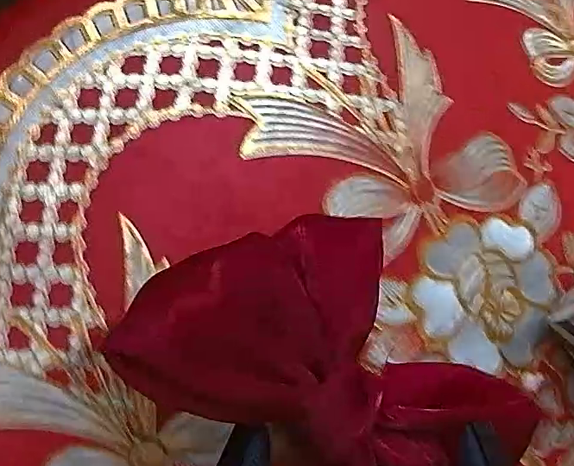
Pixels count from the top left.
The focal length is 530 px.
the red embroidered tablecloth at 41,228 z distance from camera: 12.7 cm.
nearer item, the dark red satin bow at 318,383 vs the spot at pixel 78,179: The dark red satin bow at 318,383.
the spot at pixel 567,228 depth: 16.2 cm.
Distance (the red embroidered tablecloth at 41,228, the dark red satin bow at 318,383): 7.9 cm.
camera range to the spot at pixel 24,219: 12.6 cm.
depth at the spot at pixel 408,412: 11.2 cm.
